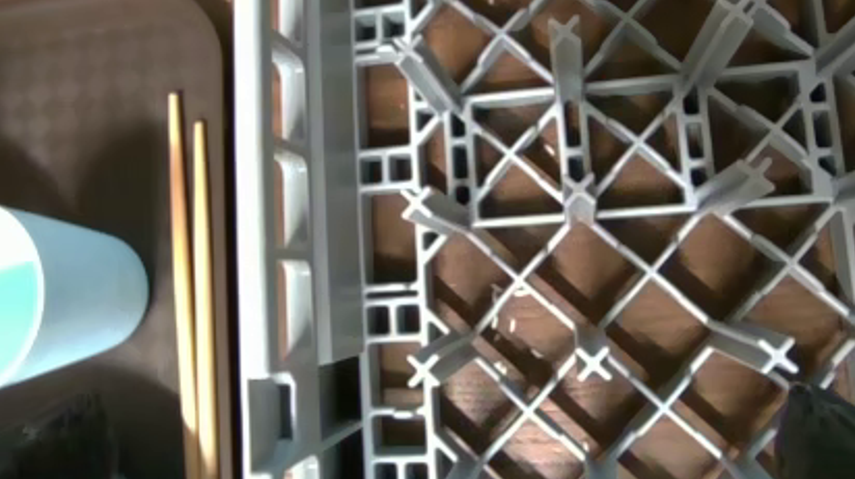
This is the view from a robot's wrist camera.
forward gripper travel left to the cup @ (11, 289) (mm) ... 181
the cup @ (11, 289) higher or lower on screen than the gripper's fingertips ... higher
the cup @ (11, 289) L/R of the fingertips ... left
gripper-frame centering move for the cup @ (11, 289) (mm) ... 196 left, 88 down
